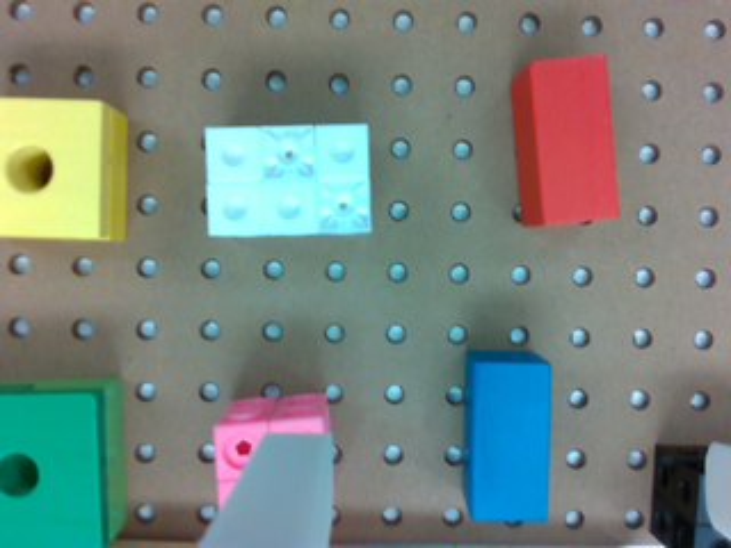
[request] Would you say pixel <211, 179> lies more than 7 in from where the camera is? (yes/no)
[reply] Yes
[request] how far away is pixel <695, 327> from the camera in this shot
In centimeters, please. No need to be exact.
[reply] 28
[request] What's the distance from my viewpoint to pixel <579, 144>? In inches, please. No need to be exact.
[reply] 10
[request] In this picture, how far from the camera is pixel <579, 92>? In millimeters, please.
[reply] 249
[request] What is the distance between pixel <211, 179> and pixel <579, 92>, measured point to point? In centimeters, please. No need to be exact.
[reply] 13
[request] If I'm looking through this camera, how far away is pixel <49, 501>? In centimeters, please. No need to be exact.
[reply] 25
